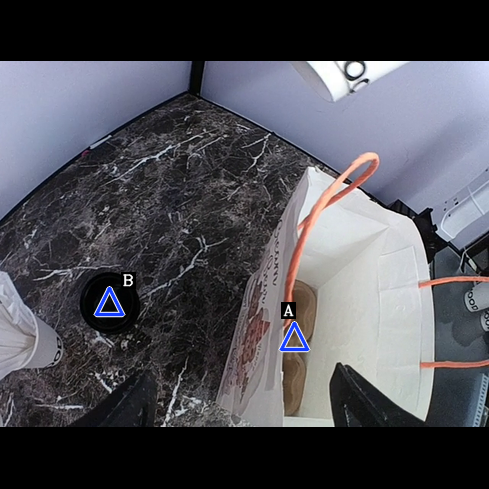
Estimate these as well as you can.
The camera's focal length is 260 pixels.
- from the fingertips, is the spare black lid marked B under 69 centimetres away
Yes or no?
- yes
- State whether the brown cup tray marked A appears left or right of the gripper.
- right
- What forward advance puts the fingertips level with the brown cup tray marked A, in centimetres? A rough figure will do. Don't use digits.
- twenty-two centimetres
